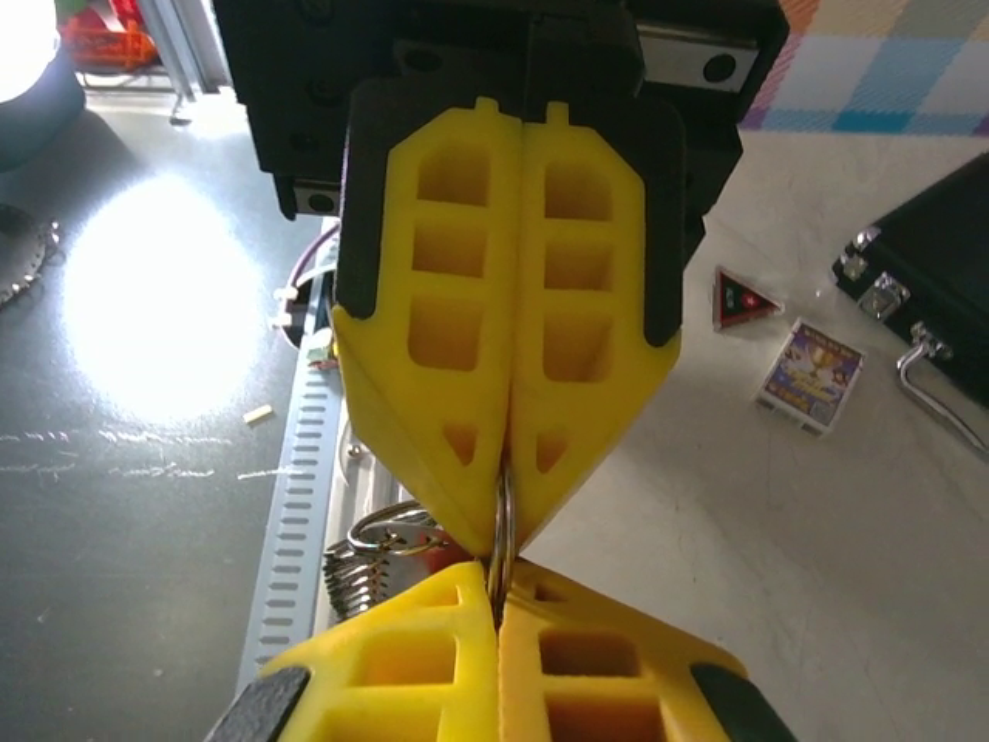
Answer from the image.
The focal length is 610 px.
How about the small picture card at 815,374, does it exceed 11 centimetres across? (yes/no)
No.
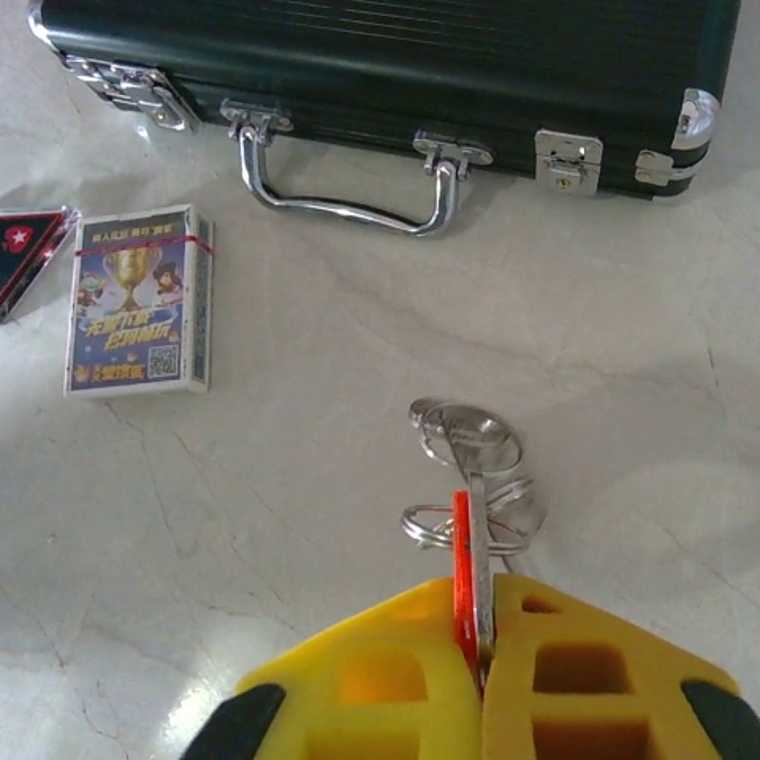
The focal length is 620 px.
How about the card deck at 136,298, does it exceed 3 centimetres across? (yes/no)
Yes.
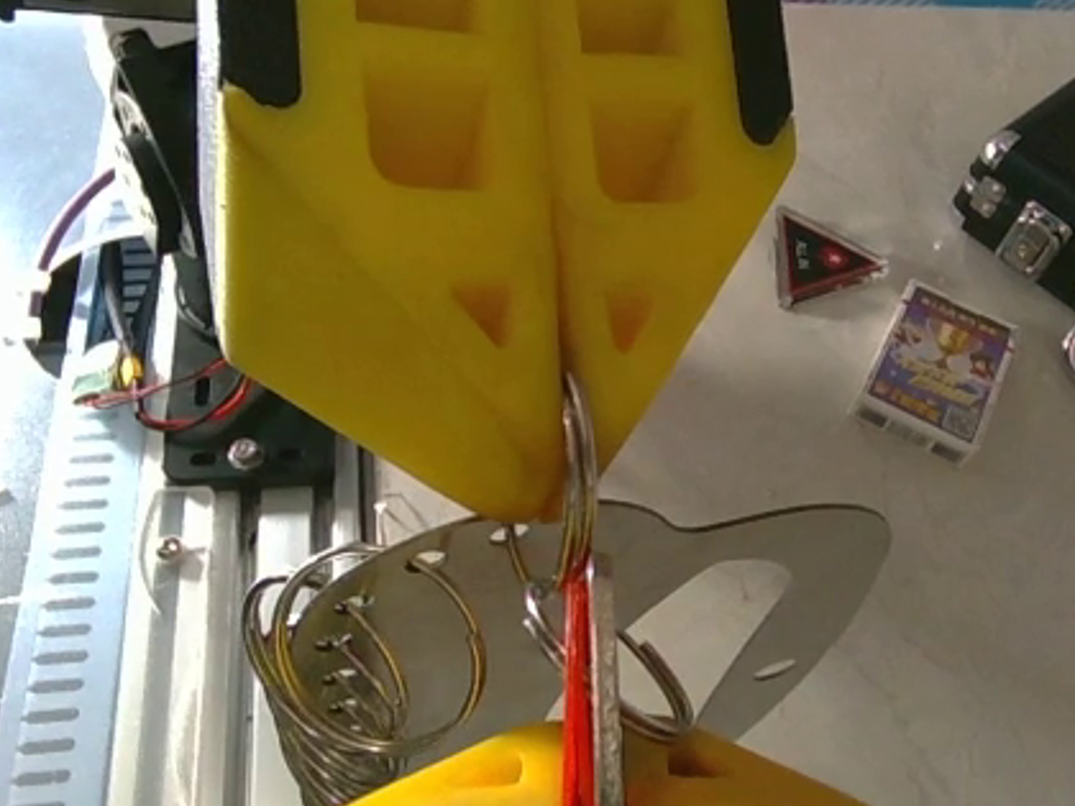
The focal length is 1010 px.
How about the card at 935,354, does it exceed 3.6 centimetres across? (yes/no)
Yes.
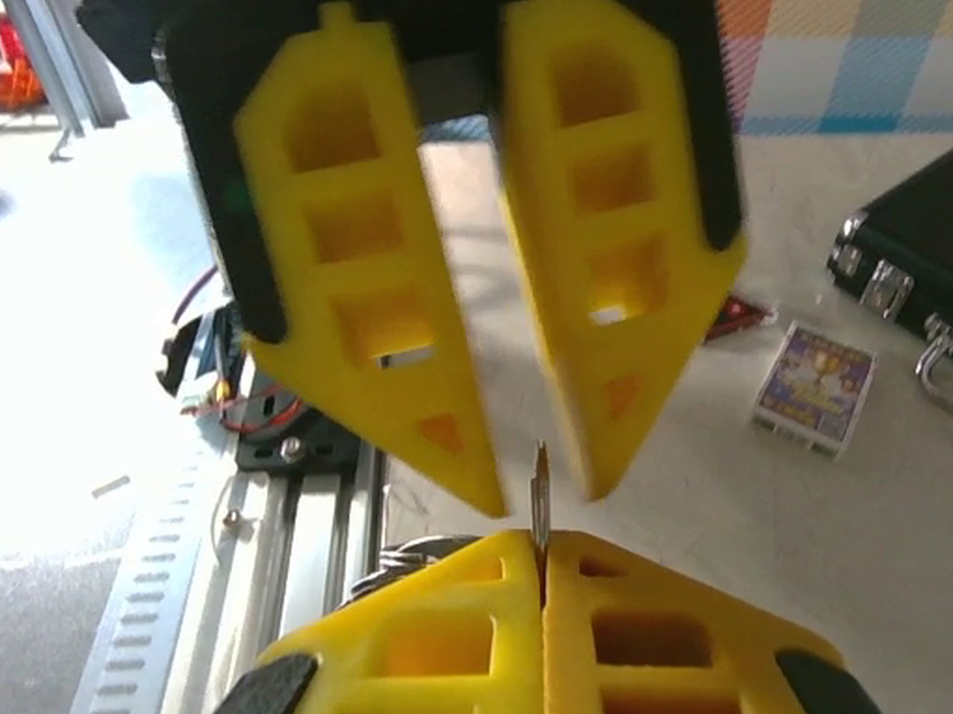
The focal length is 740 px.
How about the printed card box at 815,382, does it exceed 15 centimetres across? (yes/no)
No.
